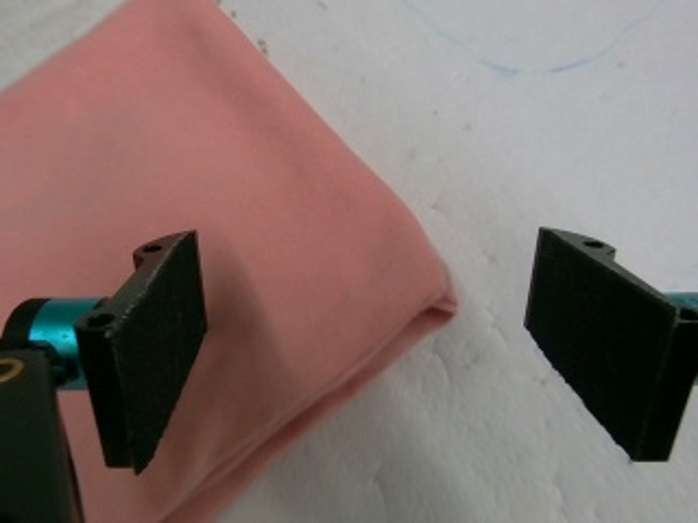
What's the distance to the point at 123,144 from the camera position? Tell me briefly.
=> Depth: 15.3 centimetres.
camera to the point at 600,295 distance pls
Tell me briefly.
=> Estimated at 8.4 centimetres.
Compare the depth of the point at 483,456 and the point at 27,382. Which is farther? Tell me briefly.
=> Probably the point at 483,456.
What is the distance between the point at 387,434 and the point at 600,295, measured point to point? Tell me briefly.
=> Best guess: 7.2 centimetres.
Tell me how far into the scene the point at 387,434 sits, measured from the camera. Tell me briefly.
=> Estimated at 13.3 centimetres.
